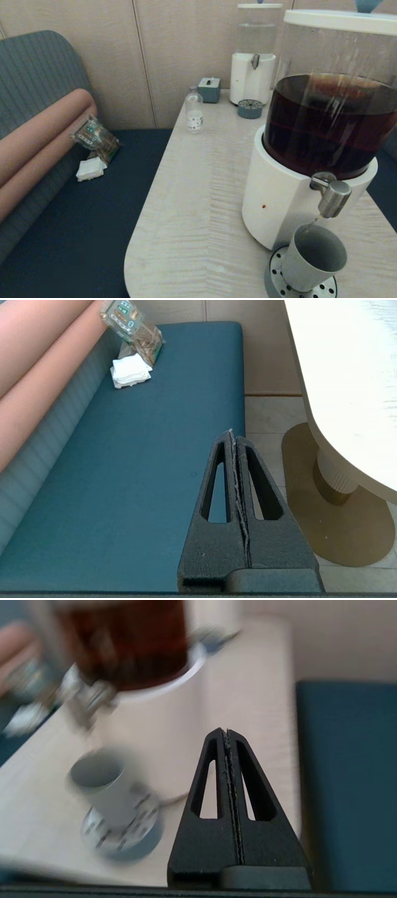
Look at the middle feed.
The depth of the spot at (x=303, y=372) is forty-two centimetres.
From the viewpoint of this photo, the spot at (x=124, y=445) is seventy-seven centimetres away.
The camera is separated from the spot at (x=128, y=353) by one hundred four centimetres.
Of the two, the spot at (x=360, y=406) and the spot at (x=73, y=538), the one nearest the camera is the spot at (x=360, y=406).
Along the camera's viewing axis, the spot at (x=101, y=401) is ninety-two centimetres out.
